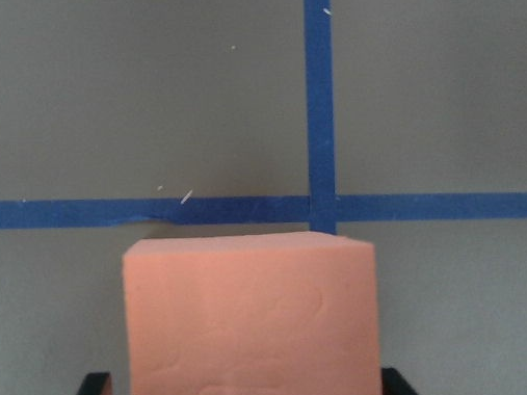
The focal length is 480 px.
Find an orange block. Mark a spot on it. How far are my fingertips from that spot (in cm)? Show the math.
Where the fingertips would meet: at (238, 386), depth ~ 16.0 cm
Orange block: at (252, 341), depth ~ 11.5 cm
Forward = object depth - fingertip depth = 11.5 - 16.0 = -4.5 cm
Right of the fingertips ~ 0.0 cm
Down from the fingertips ~ -2.7 cm
Distance = sqrt(forward**2 + right**2 + down**2) = sqrt((-4.5)**2 + 0.0**2 + (-2.7)**2) = 5.2 cm
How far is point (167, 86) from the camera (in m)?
0.17
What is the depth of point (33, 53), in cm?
16.9
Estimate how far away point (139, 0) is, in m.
0.17
